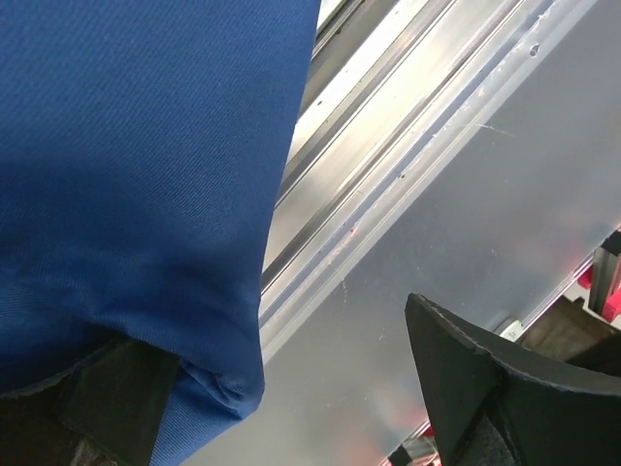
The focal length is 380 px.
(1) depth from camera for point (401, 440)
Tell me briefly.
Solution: 49.7 cm from the camera.
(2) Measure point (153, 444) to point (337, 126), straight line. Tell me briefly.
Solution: It's about 12.5 cm.
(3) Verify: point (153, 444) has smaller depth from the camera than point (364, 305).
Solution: yes
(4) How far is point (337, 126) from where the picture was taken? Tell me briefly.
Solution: Roughly 14.5 cm from the viewpoint.
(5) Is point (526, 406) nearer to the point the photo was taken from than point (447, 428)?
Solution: yes
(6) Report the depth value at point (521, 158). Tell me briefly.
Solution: The camera is 23.9 cm from point (521, 158).
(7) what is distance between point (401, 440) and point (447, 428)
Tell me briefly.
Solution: roughly 45.4 cm
